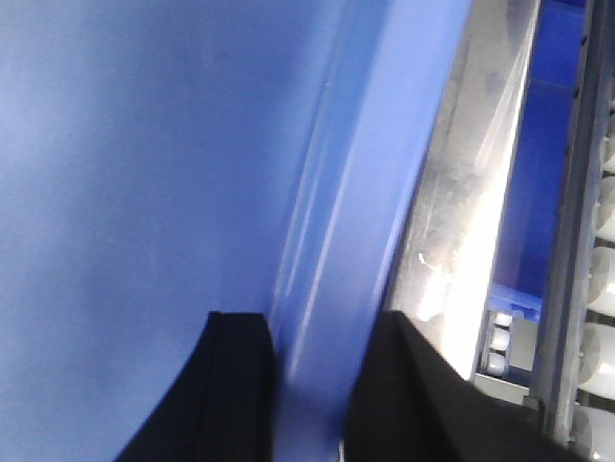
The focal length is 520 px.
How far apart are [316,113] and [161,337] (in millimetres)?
88

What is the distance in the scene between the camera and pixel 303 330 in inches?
3.96

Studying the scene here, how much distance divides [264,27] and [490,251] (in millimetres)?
120

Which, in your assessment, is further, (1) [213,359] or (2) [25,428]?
(2) [25,428]

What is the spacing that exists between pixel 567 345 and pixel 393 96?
7.22 inches

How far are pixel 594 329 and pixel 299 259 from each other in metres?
0.151

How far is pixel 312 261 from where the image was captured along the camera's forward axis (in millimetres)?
106

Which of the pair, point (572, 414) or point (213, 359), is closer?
point (213, 359)

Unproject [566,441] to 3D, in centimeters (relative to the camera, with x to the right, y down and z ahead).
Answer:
(10.8, 8.8, 22.3)

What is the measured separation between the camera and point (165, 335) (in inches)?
6.57

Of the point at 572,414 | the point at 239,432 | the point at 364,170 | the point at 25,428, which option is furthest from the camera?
the point at 572,414

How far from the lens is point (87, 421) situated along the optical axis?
0.164 metres

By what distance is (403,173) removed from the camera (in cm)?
9.9

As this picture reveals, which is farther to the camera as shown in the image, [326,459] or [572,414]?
[572,414]

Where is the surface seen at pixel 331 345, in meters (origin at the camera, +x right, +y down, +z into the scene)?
(0.004, 0.022, 0.099)

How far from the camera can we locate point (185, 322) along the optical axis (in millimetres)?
167

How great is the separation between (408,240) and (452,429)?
136 mm

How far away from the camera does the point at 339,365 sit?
3.86 inches

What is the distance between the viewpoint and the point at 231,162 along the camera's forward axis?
16.9 centimetres

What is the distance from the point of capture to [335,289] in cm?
10.1

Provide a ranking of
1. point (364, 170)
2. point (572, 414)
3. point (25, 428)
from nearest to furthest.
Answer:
point (364, 170)
point (25, 428)
point (572, 414)

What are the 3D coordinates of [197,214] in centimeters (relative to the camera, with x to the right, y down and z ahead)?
(-3.6, -0.5, 16.7)
